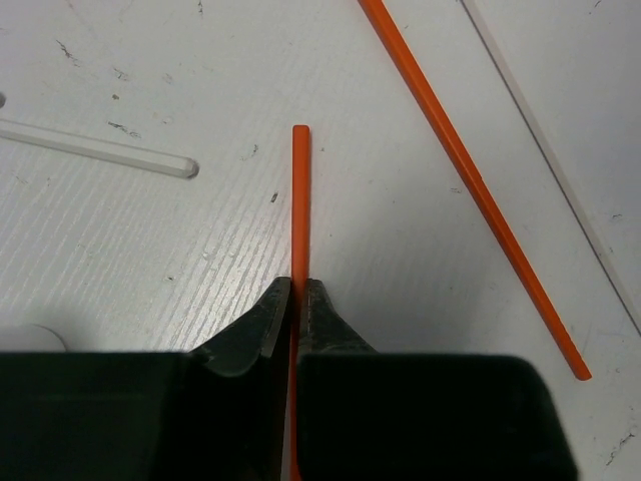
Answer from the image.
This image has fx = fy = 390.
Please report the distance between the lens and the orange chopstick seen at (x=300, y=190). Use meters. 0.154 m
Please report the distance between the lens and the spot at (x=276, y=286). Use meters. 0.133 m
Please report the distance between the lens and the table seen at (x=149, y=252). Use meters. 0.152 m
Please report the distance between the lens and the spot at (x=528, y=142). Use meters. 0.161 m
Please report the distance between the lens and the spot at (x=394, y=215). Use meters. 0.155 m
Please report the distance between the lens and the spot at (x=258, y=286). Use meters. 0.151 m
